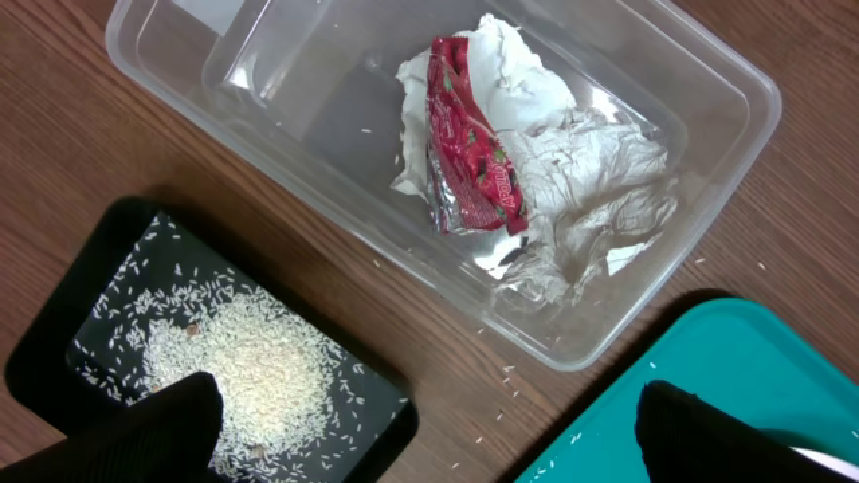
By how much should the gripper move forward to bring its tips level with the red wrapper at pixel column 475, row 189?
0.196 m
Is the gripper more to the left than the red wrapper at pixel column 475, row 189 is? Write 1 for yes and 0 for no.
1
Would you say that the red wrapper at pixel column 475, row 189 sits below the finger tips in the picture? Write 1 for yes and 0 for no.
0
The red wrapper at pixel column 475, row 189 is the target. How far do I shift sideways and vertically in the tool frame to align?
right by 0.029 m / down by 0.021 m
